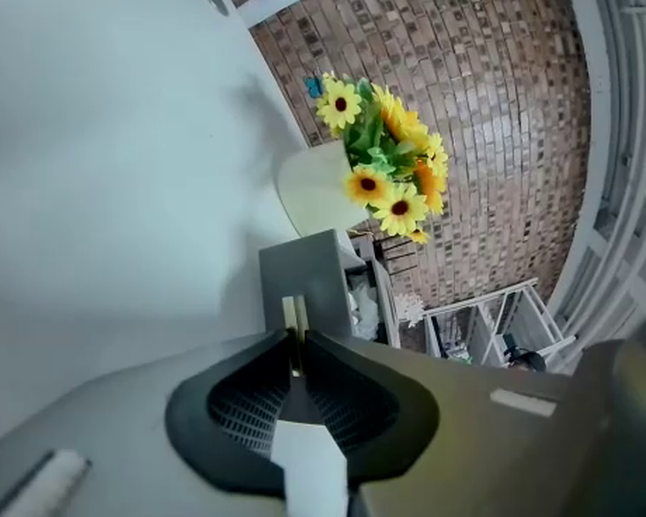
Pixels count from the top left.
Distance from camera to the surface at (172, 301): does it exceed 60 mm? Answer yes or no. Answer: Yes
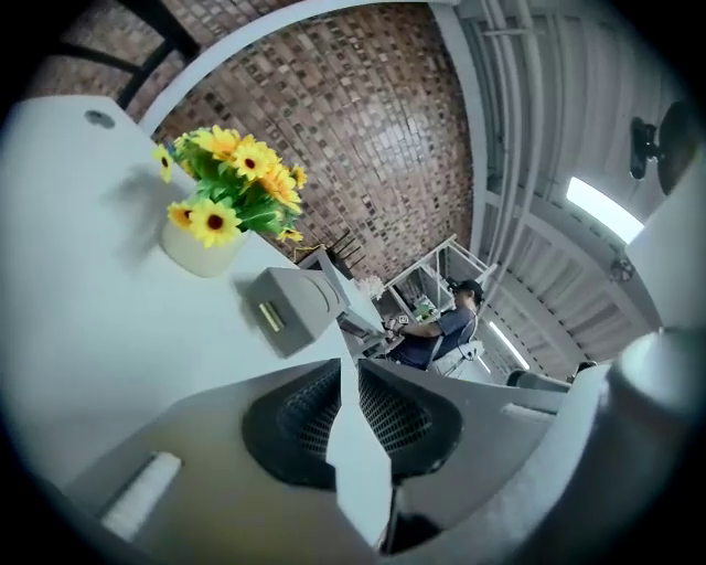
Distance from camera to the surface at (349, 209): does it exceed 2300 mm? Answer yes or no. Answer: No
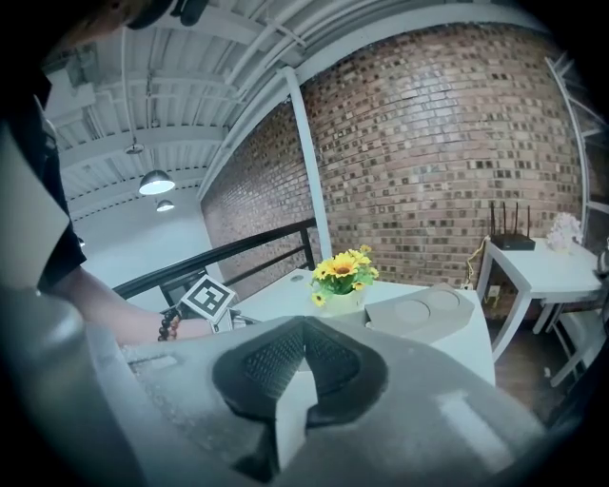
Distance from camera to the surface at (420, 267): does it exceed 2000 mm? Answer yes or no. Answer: No
